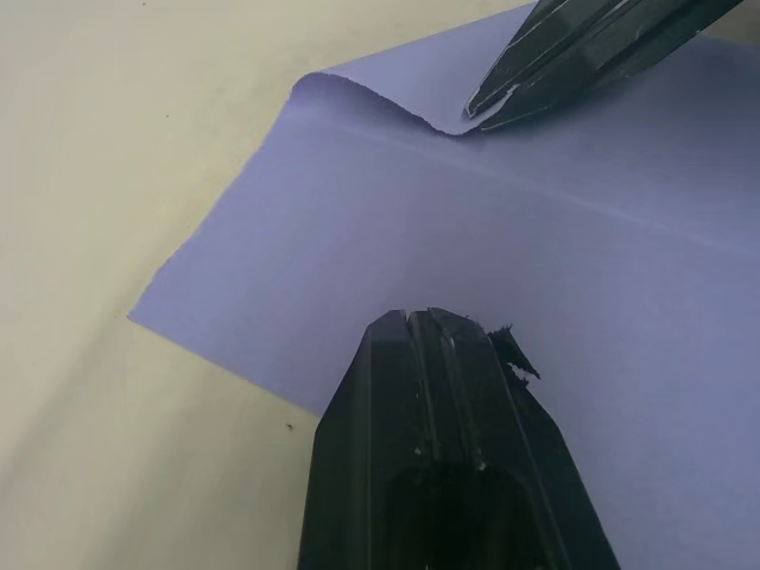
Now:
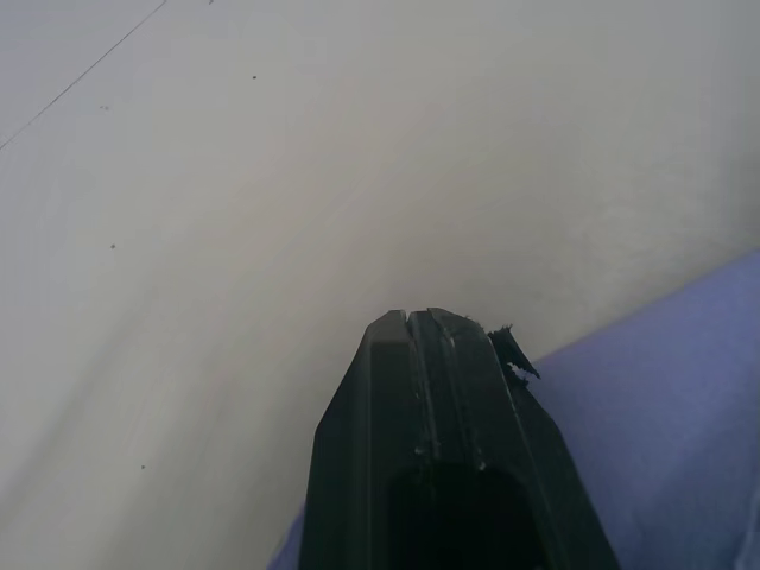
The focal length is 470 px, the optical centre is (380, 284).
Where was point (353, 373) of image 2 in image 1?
on the gripper
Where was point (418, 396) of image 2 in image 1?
on the gripper
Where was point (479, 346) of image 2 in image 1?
on the gripper
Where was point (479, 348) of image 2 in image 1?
on the gripper
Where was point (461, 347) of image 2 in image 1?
on the gripper
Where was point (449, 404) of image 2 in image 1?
on the gripper
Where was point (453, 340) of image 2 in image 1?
on the gripper
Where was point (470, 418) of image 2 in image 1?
on the gripper
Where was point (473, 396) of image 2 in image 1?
on the gripper
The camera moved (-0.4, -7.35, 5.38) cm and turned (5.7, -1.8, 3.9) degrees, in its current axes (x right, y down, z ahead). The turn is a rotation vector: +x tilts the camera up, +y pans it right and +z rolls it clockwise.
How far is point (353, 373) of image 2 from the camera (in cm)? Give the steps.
In image 1: it moves with the camera, so can't triangulate
Depth by eye ≈ 7.1 cm
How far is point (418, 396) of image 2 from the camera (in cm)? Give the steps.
In image 1: it moves with the camera, so can't triangulate
Depth by eye ≈ 6.2 cm
